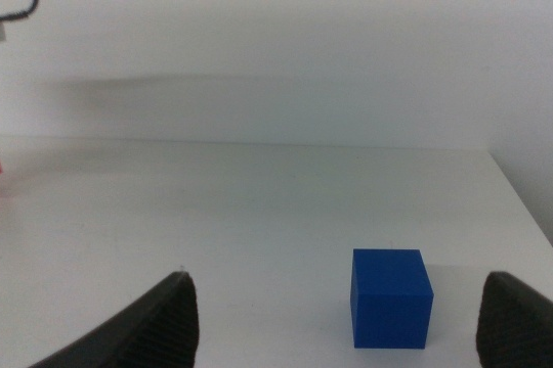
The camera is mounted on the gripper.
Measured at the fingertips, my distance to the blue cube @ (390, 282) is 20.2 centimeters.
